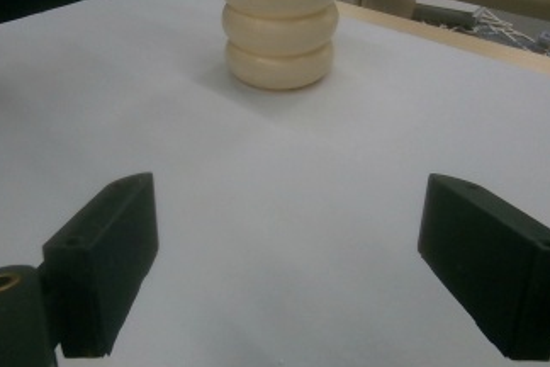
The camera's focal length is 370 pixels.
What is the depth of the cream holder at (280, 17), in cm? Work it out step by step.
Physical size ~ 9.5 cm
Opposite edges: (223, 27), (335, 27)
Size in the image = 335 - 223 = 112 px
Distance from the camera = focal length * physical size / size in the image = 370 * 9.5 / 112 = 31.4 cm
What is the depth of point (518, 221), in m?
0.072
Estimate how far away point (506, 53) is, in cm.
42.0
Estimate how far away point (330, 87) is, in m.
0.336
